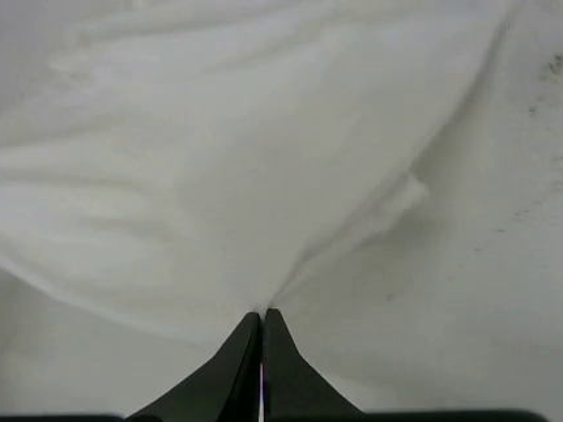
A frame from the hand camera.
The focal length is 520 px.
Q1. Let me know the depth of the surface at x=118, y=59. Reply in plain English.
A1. From the viewpoint of this photo, the surface at x=118, y=59 is 375 mm away.

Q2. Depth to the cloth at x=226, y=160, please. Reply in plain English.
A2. Measured from the camera, the cloth at x=226, y=160 is 307 mm away.

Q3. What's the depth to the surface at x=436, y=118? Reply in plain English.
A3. The range from the camera to the surface at x=436, y=118 is 233 mm.

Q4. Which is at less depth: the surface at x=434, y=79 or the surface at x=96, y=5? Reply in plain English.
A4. Of the surface at x=96, y=5 and the surface at x=434, y=79, the one nearer the lens is the surface at x=434, y=79.

